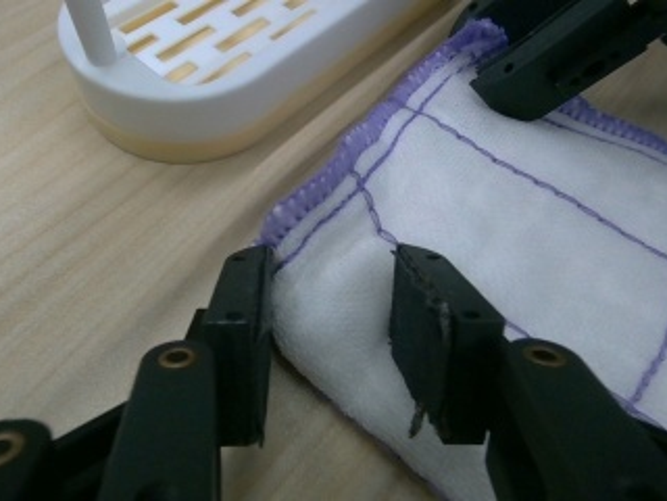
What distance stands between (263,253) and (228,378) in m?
0.030

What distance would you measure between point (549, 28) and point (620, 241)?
0.212ft

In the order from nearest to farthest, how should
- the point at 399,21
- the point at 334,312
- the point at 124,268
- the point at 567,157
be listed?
the point at 334,312
the point at 124,268
the point at 567,157
the point at 399,21

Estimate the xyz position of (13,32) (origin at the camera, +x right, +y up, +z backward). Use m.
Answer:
(-0.111, 0.076, -0.147)

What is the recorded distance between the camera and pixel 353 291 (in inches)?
3.76

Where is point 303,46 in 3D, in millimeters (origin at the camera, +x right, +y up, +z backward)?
(-9, 58, -128)

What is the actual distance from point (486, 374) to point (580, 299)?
0.046 meters

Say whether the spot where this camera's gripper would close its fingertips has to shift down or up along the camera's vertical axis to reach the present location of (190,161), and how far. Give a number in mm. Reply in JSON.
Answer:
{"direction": "up", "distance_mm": 33}

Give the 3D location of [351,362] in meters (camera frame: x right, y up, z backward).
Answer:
(0.003, -0.022, -0.090)

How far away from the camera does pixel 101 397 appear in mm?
97

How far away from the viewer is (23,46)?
0.144 m

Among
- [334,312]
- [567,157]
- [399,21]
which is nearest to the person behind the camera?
[334,312]

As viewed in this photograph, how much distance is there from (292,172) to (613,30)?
0.094 m

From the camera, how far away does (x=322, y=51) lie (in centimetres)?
13.6

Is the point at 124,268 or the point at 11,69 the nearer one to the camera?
the point at 124,268

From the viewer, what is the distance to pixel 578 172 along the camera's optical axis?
0.430 ft

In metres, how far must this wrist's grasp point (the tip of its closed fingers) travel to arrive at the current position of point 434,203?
0.032

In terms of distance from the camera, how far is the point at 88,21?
0.329 ft

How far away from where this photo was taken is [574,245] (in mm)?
113

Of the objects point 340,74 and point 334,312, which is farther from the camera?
point 340,74

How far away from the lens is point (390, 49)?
0.542ft

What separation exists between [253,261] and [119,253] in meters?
0.047

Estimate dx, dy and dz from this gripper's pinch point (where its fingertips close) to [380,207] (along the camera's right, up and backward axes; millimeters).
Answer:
(11, 18, 1)

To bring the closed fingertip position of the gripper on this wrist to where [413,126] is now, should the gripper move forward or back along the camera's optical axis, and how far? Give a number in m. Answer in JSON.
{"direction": "forward", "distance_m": 0.020}

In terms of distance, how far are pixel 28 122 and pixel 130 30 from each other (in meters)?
0.042

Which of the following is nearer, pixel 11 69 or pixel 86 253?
pixel 86 253

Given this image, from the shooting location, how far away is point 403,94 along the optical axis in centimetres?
14.6
